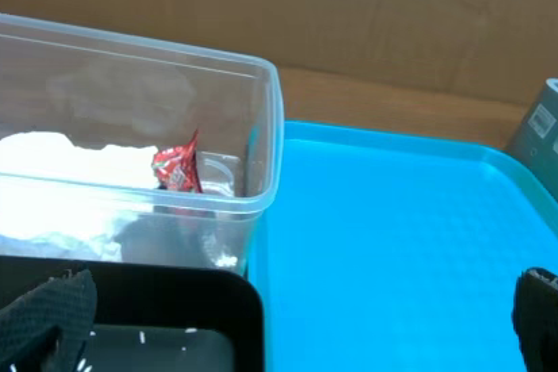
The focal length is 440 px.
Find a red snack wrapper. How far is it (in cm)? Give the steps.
Pixel: (174, 161)
Edges: (151, 164), (196, 161)
Apparent span = √((196 − 151)² + (164 − 161)²) = 45 px
Actual span ≈ 3.6 cm
Depth = focal length × actual span / apparent span = 440 × 3.6 / 45 = 35.2 cm
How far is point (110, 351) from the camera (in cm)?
23.7
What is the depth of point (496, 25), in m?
0.616
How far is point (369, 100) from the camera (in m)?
0.584
